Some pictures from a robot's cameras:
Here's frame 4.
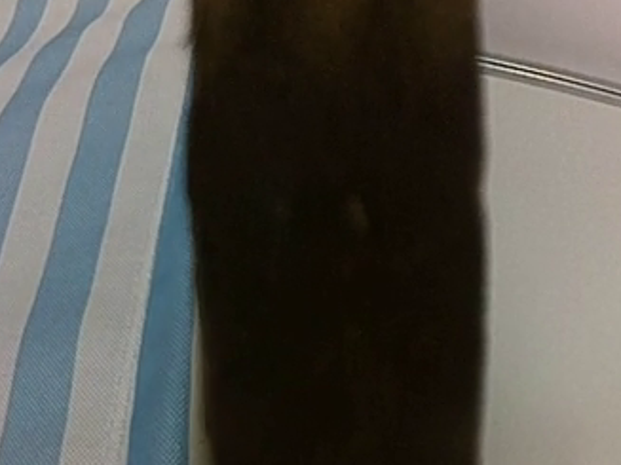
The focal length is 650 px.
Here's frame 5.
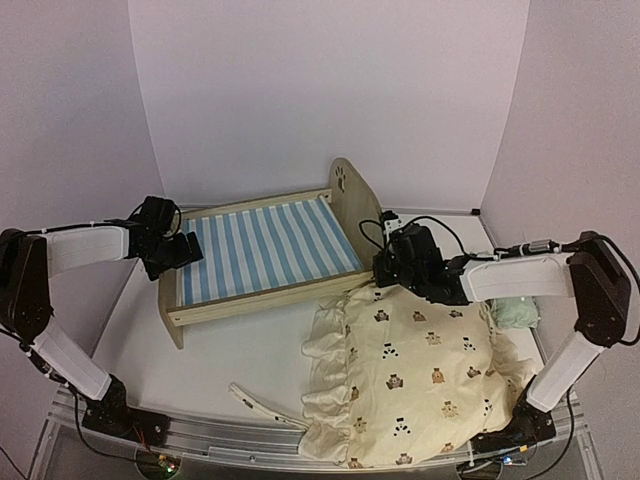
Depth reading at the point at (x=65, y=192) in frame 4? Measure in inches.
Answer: Maybe 8.6 inches.
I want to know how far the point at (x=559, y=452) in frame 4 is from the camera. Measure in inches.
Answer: It's roughly 9.6 inches from the lens.
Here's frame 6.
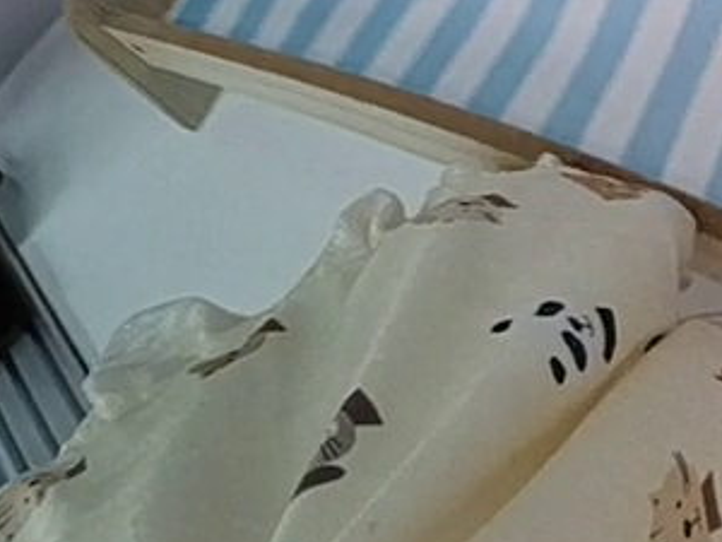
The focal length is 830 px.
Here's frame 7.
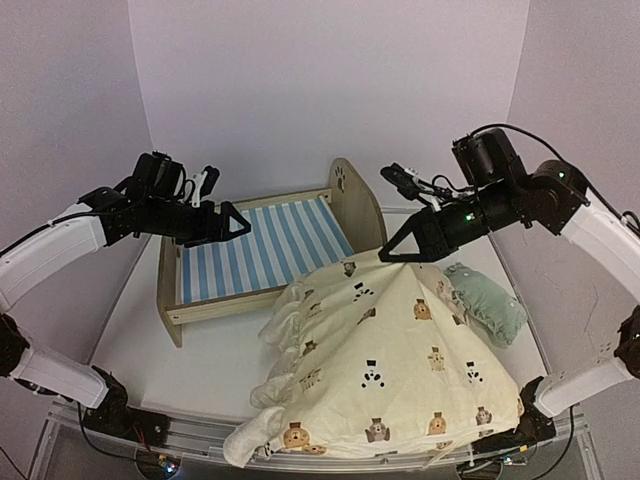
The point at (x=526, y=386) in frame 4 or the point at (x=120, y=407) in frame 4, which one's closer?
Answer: It looks like the point at (x=120, y=407) in frame 4 is nearer.
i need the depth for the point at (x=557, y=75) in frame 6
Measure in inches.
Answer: Close to 14.8 inches.
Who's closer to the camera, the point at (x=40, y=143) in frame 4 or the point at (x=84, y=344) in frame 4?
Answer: Closer: the point at (x=84, y=344) in frame 4
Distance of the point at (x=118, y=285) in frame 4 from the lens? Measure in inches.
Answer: Roughly 7.3 inches from the viewpoint.
